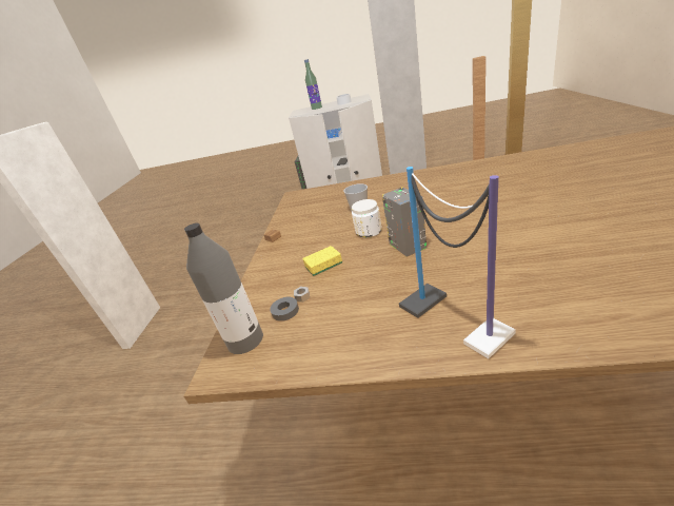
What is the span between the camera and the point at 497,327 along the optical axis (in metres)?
0.70

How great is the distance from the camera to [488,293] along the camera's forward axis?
2.092ft

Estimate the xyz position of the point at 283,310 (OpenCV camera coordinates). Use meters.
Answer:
(-0.133, 0.143, 0.881)

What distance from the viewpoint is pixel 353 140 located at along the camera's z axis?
2.29 metres

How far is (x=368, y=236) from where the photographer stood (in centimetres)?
112.9

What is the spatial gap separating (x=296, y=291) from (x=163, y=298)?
1.69 m

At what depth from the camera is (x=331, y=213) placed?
4.443ft

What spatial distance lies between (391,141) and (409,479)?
6.335 ft

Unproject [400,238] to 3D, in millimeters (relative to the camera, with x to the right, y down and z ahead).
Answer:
(179, -40, 993)

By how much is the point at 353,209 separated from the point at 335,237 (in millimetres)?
128

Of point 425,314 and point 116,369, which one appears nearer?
point 425,314

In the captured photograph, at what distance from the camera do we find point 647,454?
1022 mm

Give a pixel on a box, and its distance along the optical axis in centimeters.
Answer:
(402,221), 94.5 centimeters

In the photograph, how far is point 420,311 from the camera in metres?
0.79

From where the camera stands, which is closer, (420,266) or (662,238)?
(420,266)

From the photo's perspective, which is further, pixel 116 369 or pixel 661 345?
pixel 116 369

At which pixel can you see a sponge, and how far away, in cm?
(322,260), 101.3 cm

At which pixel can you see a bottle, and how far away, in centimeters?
(222, 292), 72.3 centimeters

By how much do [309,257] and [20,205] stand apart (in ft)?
4.36

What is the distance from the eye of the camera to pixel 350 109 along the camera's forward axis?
7.220 ft
